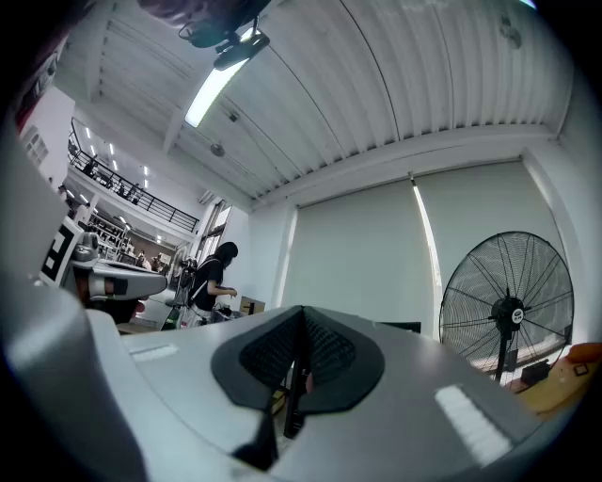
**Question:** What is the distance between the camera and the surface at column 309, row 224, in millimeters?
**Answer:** 2092 mm.

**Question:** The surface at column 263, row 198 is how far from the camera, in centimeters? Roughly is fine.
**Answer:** 266 cm.

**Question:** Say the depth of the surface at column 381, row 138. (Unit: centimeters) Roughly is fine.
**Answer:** 139 cm.

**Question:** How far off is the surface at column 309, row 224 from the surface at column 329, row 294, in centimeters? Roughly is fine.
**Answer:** 104 cm.

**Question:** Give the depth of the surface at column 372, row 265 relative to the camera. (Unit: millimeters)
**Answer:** 1360 mm.

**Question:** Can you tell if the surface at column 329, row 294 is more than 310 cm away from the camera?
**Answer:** Nope.

